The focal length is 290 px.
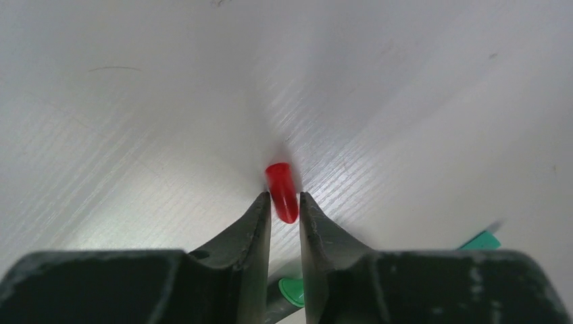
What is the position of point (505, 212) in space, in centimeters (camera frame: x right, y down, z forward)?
(14.7, 3.3, 19.4)

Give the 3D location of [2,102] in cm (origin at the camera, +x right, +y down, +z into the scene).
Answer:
(-10.3, -2.2, 10.4)

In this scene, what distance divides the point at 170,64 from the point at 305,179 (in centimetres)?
8.0

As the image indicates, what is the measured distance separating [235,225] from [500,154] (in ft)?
0.511

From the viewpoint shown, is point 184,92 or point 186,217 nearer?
point 184,92

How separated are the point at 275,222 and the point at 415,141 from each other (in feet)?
0.278

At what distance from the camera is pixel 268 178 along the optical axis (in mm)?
140

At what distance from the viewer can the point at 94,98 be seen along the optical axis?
0.109 m

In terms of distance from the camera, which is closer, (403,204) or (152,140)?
(152,140)

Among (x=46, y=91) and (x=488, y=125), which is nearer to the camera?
(x=46, y=91)

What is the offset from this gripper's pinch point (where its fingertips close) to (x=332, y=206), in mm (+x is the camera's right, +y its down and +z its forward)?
(26, 6, 11)

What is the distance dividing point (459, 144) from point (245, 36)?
123 mm

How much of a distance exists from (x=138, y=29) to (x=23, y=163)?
7.4 cm

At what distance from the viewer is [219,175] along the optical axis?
0.137 metres

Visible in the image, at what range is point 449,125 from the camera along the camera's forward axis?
5.76 inches

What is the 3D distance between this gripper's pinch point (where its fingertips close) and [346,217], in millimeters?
43

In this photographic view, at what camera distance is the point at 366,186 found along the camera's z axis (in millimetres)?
158

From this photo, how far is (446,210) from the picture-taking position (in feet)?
0.594

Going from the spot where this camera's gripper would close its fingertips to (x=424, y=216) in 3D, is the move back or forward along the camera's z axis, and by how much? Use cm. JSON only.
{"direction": "forward", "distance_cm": 3.0}

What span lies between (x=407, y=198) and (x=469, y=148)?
0.043m

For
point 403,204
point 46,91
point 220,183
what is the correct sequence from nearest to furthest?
point 46,91
point 220,183
point 403,204

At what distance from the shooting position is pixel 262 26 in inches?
4.18

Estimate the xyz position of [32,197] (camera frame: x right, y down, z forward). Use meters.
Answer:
(-0.111, 0.015, 0.125)

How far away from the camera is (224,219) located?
152 millimetres

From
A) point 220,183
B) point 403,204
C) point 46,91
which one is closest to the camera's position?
point 46,91

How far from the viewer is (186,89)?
0.113 m

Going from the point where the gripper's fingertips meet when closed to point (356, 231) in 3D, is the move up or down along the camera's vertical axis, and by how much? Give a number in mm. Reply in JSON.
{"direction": "down", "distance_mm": 24}
